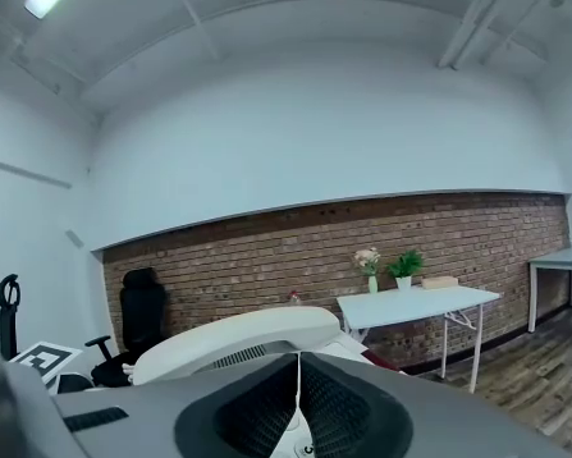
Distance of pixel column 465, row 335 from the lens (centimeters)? About 109.8 centimeters.
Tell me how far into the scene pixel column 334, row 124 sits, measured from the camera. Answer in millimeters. About 1361 millimeters.
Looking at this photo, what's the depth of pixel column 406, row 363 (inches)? About 45.0 inches.
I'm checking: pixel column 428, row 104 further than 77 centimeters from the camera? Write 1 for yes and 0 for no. 1
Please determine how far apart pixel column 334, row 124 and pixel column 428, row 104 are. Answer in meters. About 0.900 meters.
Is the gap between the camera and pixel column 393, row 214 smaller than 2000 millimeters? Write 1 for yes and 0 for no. 1
